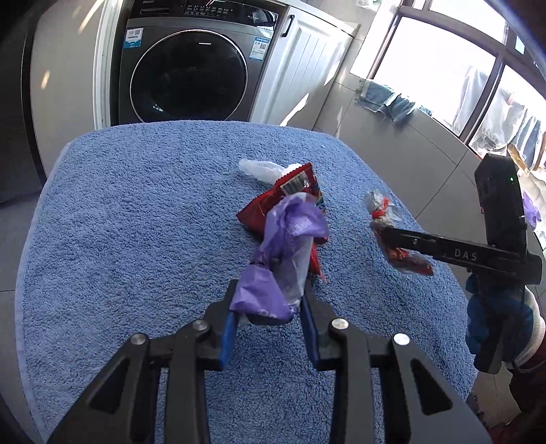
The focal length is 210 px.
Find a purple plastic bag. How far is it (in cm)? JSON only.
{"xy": [266, 292], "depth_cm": 9.5}
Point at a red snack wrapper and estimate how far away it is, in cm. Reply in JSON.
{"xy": [302, 179], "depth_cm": 16.6}
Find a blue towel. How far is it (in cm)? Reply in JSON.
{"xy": [376, 97], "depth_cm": 70.6}
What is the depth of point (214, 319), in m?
0.083
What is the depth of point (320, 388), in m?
0.120
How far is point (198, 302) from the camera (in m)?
0.141
